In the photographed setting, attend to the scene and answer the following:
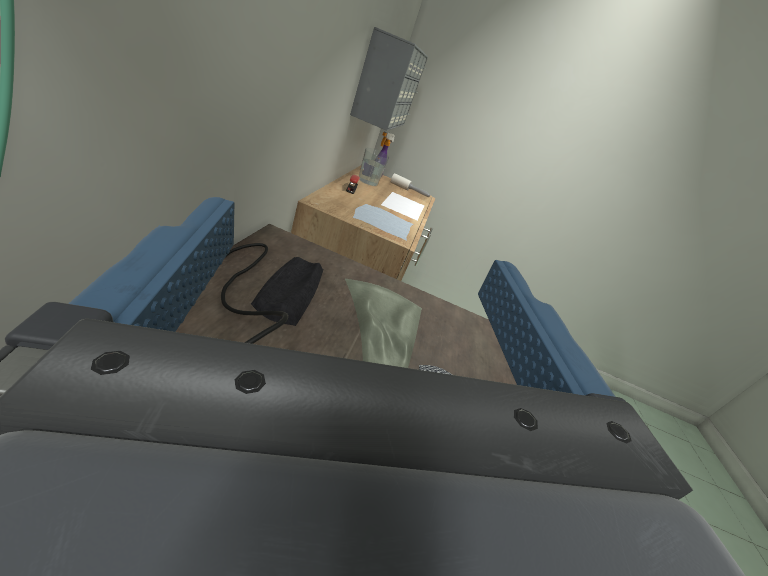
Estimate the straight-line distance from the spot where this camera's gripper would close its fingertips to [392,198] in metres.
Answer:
1.539

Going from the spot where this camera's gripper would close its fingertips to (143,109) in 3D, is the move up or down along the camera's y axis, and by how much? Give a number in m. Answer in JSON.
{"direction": "up", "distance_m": 0.241}

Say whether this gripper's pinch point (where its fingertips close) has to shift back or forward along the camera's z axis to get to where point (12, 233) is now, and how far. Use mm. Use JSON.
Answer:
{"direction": "forward", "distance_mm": 255}

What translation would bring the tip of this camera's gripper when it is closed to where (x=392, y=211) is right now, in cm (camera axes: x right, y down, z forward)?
(4.3, -31.0, 133.9)

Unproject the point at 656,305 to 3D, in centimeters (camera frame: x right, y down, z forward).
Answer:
(167.6, 10.8, 215.0)

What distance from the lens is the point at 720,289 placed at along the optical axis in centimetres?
202.6

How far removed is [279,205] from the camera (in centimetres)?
110.6

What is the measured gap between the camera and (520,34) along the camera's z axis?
5.561 ft

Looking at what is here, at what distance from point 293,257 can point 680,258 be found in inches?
86.71

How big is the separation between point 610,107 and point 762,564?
2.325 meters

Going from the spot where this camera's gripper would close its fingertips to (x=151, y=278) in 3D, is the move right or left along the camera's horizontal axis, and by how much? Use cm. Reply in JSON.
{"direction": "left", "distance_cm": 5.2}

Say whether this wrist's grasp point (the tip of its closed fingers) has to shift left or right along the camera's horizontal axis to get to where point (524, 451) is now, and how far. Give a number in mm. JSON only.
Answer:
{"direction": "right", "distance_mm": 31}

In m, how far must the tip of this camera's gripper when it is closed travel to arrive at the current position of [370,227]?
1.136

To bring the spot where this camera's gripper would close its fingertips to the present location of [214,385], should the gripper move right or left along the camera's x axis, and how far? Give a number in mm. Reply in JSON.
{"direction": "left", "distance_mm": 20}

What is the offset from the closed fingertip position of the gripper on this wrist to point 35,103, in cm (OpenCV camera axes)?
(-36.7, -18.2, 22.4)

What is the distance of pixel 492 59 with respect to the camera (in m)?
1.765

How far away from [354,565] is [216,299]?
2.535 ft

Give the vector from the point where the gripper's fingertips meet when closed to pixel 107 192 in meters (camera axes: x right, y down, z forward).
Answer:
(-0.391, -0.122, 0.351)

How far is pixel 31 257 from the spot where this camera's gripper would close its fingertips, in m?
0.523

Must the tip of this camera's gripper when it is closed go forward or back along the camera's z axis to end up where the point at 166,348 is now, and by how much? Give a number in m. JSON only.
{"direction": "back", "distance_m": 0.093}
